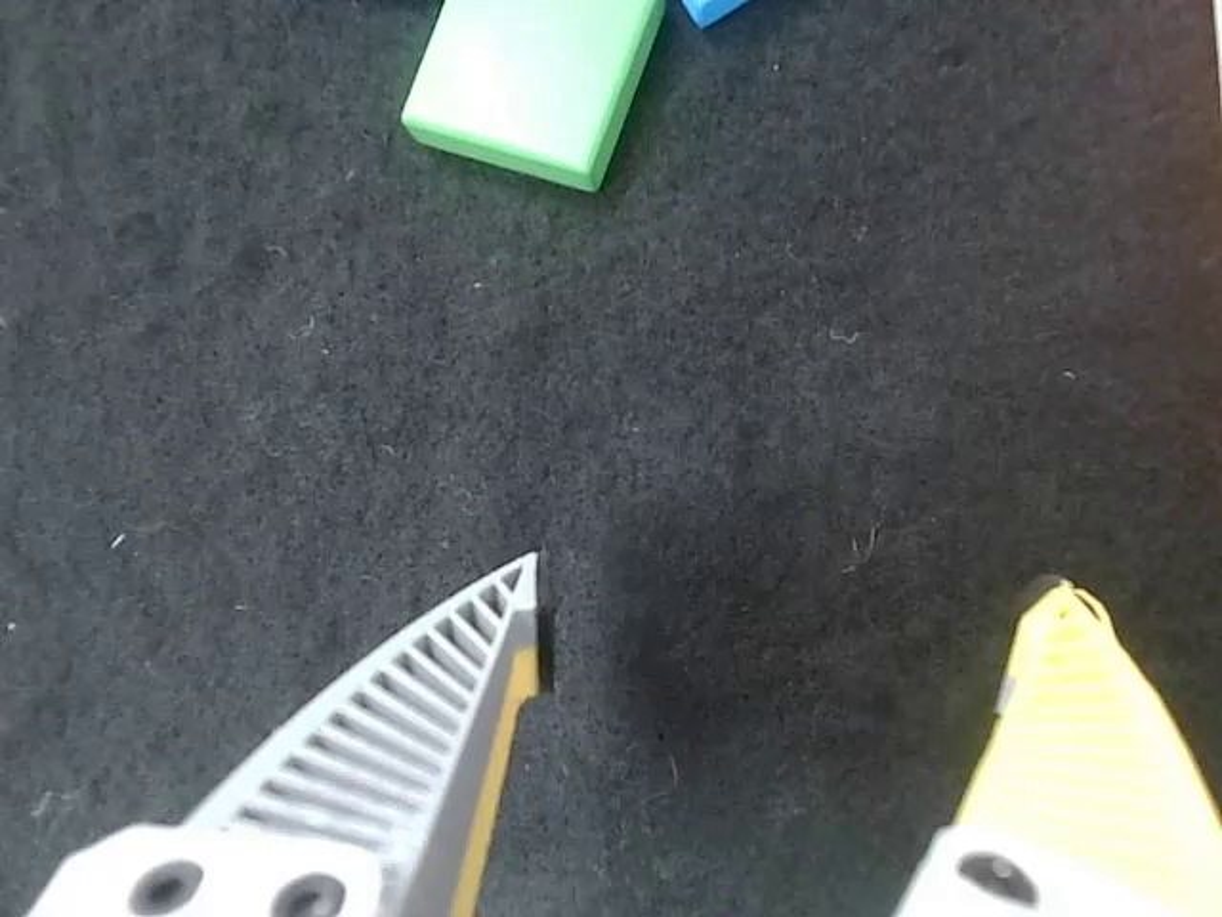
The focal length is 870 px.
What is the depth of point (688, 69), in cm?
14.6
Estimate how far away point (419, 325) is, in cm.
15.1
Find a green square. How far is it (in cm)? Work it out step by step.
Position in the image: (537, 77)
Opposite edges: (429, 38), (632, 99)
Apparent size = sqrt((632 - 429)^2 + (99 - 38)^2) = 212 px
Physical size: about 3.6 cm
Depth = focal length * physical size / apparent size = 870 * 3.6 / 212 = 14.8 cm
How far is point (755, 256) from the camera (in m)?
0.140
